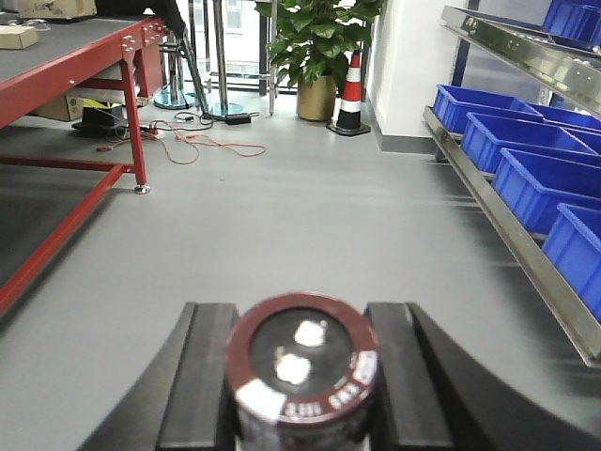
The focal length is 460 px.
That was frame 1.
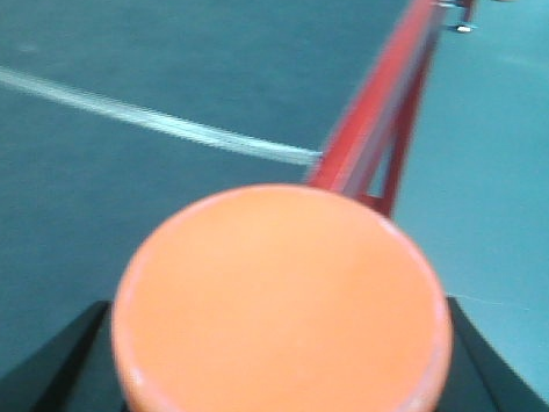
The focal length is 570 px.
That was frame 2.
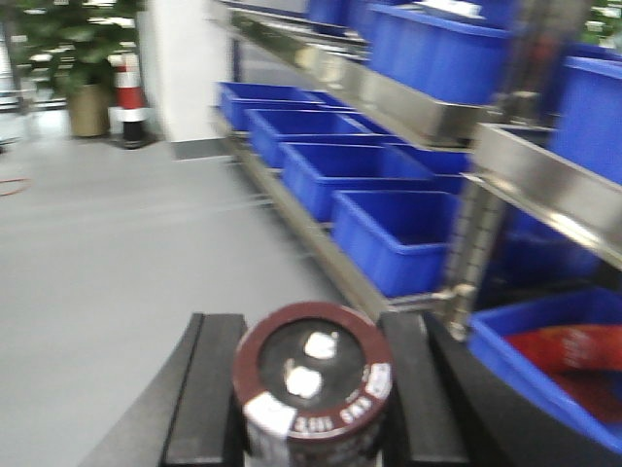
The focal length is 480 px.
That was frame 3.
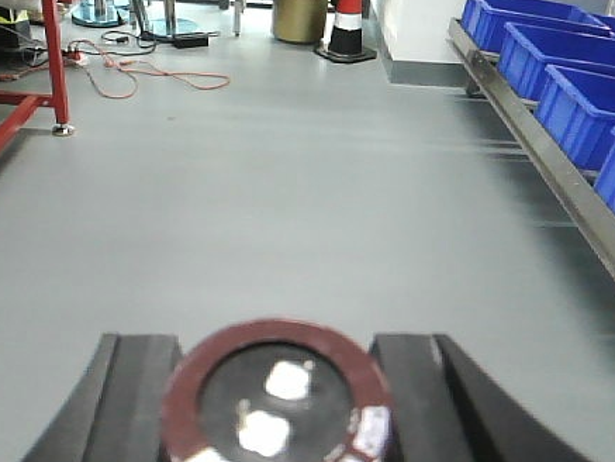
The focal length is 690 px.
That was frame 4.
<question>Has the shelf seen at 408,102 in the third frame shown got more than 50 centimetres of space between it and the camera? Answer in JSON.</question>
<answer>{"result": true}</answer>
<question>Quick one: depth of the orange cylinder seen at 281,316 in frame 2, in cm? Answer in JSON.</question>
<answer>{"result_cm": 9}</answer>
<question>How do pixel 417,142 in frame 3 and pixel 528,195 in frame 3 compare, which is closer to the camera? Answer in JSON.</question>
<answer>{"result": "pixel 528,195 in frame 3"}</answer>
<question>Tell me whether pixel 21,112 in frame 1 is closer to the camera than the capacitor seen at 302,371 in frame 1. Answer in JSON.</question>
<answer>{"result": false}</answer>
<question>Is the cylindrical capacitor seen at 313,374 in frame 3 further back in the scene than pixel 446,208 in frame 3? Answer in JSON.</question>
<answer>{"result": false}</answer>
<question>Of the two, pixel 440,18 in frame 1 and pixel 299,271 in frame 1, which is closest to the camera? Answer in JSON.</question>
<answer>{"result": "pixel 299,271 in frame 1"}</answer>
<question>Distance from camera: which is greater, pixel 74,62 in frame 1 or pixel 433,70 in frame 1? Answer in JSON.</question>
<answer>{"result": "pixel 433,70 in frame 1"}</answer>
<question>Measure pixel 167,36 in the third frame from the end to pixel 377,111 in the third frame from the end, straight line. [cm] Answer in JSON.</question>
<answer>{"result_cm": 39}</answer>
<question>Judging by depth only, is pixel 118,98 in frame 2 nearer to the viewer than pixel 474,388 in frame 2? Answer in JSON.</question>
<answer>{"result": false}</answer>
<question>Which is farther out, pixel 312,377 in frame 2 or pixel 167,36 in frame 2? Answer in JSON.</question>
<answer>{"result": "pixel 167,36 in frame 2"}</answer>
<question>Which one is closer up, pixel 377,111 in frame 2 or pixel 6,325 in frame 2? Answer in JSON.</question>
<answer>{"result": "pixel 6,325 in frame 2"}</answer>
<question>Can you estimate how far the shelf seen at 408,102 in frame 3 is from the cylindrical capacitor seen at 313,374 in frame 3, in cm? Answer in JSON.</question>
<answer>{"result_cm": 100}</answer>
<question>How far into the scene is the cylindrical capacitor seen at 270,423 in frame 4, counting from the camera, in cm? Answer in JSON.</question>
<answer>{"result_cm": 9}</answer>
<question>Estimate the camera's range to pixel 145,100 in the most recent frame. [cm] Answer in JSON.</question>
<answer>{"result_cm": 284}</answer>
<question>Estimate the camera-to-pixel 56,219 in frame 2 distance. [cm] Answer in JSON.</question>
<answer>{"result_cm": 51}</answer>
